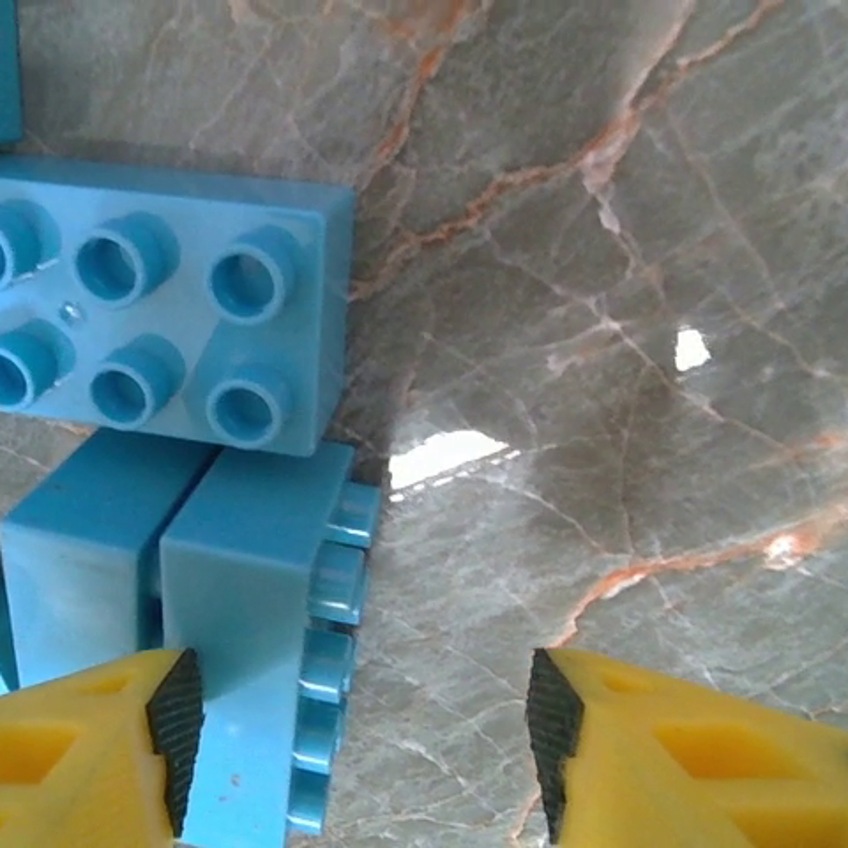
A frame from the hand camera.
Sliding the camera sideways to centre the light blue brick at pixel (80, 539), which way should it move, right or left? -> Left.
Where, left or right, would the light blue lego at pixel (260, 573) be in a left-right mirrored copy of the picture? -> Right.
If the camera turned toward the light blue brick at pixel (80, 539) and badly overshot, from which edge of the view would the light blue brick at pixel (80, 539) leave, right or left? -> Right.
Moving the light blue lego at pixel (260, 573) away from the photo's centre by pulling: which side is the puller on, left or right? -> Left.
